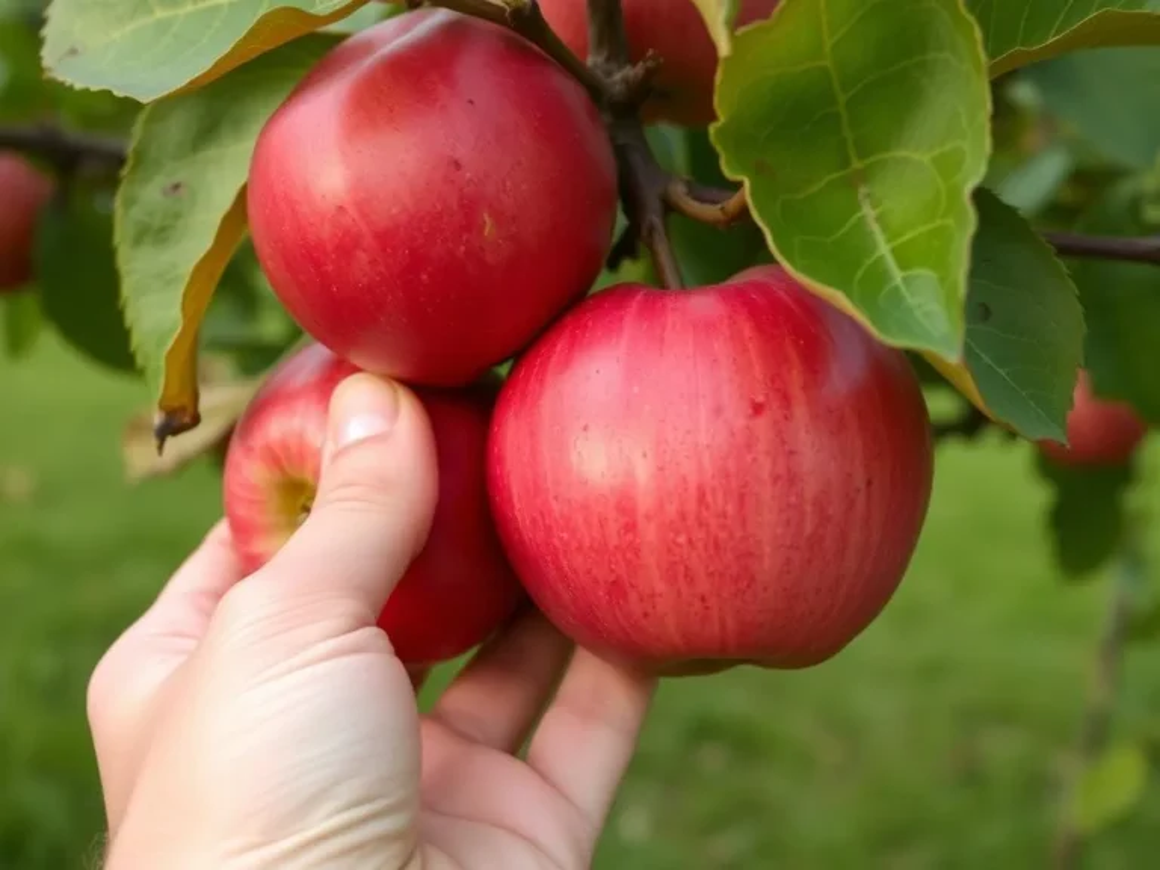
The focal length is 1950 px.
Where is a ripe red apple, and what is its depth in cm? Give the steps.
Pixel: (712, 475)
Edge pixels: (488, 472), (932, 475)
Apparent size = √((932 − 488)² + (475 − 472)²) = 444 px
Physical size ≈ 7.8 cm
Depth = focal length × physical size / apparent size = 1950 × 7.8 / 444 = 34.3 cm
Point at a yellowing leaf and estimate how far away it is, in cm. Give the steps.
Pixel: (192, 213)
Edge pixels: (162, 431), (240, 68)
Apparent size = √((240 − 162)² + (431 − 68)²) = 371 px
Physical size ≈ 7.4 cm
Depth = focal length × physical size / apparent size = 1950 × 7.4 / 371 = 38.9 cm
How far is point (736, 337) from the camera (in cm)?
34.0
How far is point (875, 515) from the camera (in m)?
0.344
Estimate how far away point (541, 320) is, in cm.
36.4
